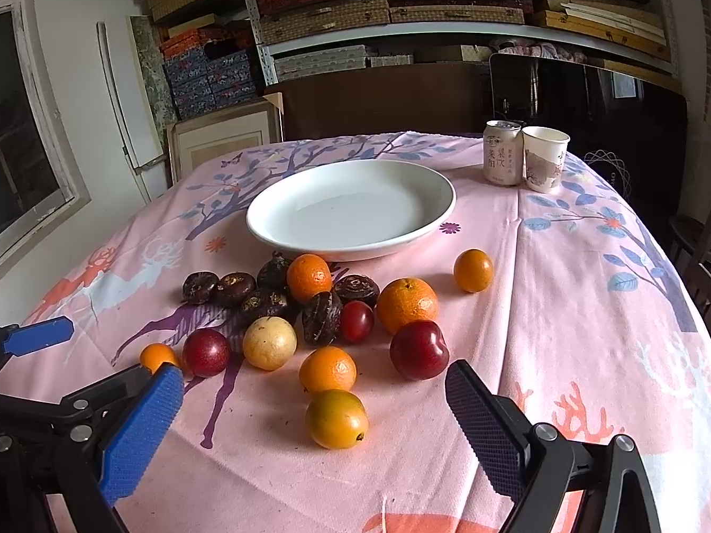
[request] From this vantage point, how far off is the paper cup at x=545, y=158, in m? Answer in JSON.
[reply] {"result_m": 0.341}
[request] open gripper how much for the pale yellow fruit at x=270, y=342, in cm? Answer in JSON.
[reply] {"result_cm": 4.0}
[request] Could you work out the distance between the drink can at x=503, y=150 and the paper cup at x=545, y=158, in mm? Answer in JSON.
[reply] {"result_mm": 63}
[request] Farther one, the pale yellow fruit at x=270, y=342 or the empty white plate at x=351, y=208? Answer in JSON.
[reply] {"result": "empty white plate"}
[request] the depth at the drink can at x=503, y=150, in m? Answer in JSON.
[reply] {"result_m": 0.383}
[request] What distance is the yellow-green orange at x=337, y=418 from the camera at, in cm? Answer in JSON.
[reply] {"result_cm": 16.9}
